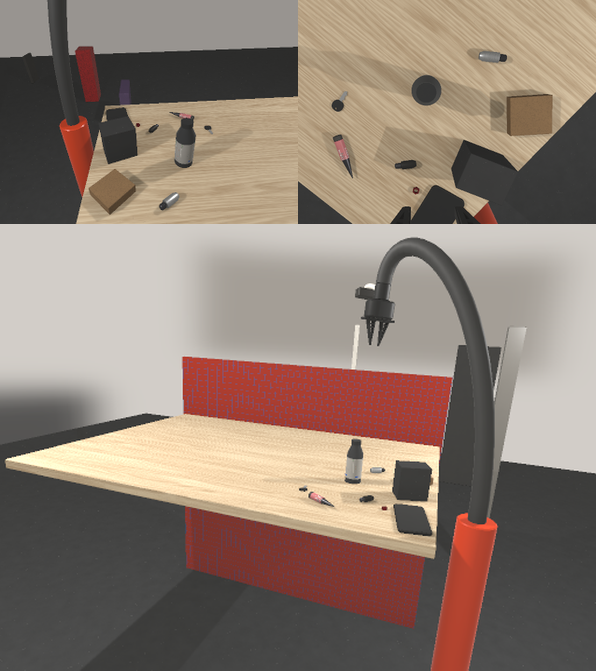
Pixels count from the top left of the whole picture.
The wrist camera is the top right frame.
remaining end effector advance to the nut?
Roughly 15.7 inches ahead of the tips.

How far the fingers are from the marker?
The gap is 17.3 inches.

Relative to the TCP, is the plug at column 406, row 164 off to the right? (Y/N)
N

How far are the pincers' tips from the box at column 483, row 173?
About 13.5 inches.

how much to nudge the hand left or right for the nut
Looks like 0.3 inches left.

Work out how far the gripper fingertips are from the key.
17.5 inches.

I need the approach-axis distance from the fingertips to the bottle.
Estimated 11.0 inches.

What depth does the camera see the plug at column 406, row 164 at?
Close to 21.4 inches.

